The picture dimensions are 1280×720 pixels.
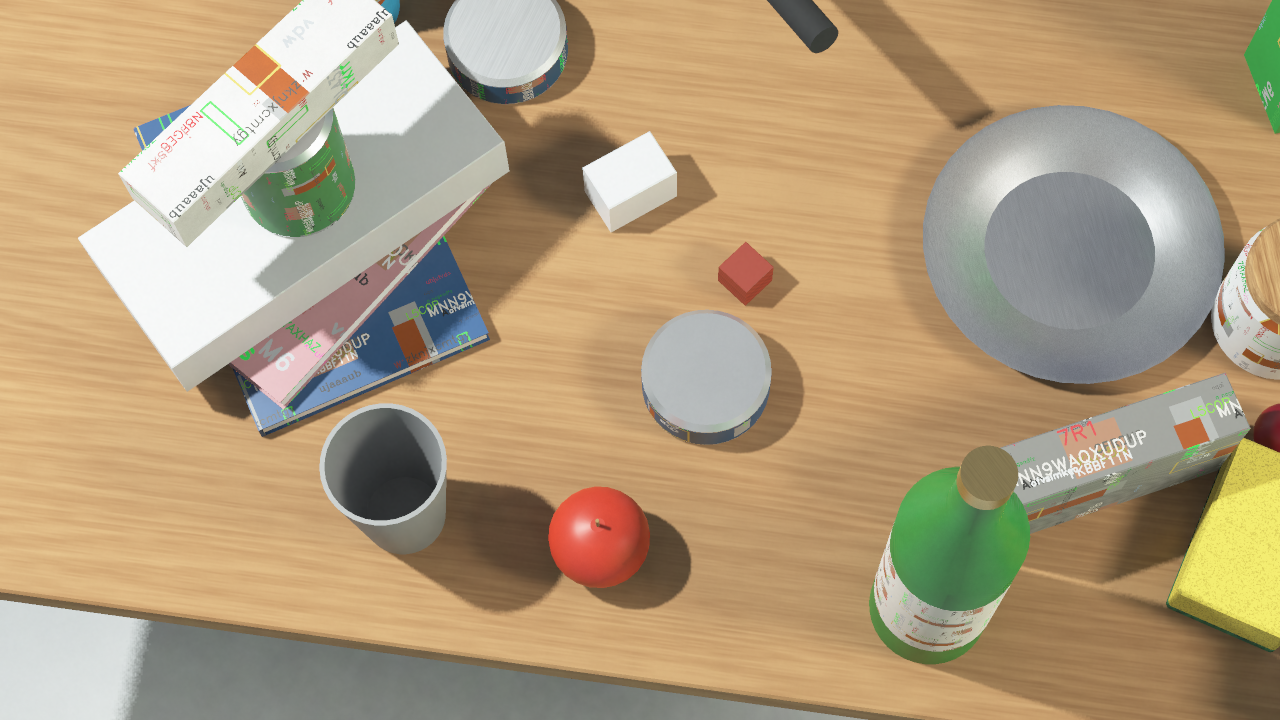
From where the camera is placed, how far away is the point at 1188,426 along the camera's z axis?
139.4 centimetres

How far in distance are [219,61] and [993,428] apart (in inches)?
23.43

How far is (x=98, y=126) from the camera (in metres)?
1.575

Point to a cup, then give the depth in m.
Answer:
[388, 475], 1.476 m

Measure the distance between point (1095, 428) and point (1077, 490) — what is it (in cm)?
4.0

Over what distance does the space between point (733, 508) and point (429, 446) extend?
20.8cm

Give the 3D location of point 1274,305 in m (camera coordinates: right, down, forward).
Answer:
(0.396, -0.034, 1.412)

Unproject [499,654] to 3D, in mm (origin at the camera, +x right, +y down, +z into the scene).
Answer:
(-90, 188, 1448)

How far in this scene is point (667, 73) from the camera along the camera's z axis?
1.582m

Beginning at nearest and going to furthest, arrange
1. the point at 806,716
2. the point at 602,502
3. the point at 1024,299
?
the point at 602,502, the point at 1024,299, the point at 806,716

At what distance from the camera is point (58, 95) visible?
1.584 m

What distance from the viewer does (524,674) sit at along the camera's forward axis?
2.176 meters

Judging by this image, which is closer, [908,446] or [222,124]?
[222,124]

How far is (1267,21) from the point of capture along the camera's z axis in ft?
4.992

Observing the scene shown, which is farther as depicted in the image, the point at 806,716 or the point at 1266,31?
the point at 806,716

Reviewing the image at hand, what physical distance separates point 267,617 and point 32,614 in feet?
2.716

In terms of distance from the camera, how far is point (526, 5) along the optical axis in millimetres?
1562

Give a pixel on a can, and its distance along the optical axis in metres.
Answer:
(706, 377), 1.471 metres

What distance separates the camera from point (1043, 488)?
1383mm
